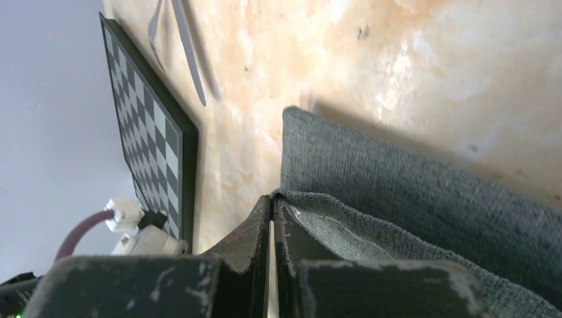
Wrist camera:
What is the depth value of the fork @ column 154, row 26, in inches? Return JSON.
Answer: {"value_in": 12.8}
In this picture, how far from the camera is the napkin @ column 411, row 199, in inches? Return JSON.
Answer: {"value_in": 4.7}
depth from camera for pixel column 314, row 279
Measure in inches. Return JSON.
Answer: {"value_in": 1.3}
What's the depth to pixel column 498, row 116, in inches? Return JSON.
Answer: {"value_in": 3.8}
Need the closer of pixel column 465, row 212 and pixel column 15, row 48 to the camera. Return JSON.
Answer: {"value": "pixel column 465, row 212"}
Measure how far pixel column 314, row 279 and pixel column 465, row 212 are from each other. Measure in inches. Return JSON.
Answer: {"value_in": 3.7}
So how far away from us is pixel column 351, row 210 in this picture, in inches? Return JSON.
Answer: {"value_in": 5.6}
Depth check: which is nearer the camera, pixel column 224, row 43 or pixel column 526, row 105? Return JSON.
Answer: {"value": "pixel column 526, row 105"}
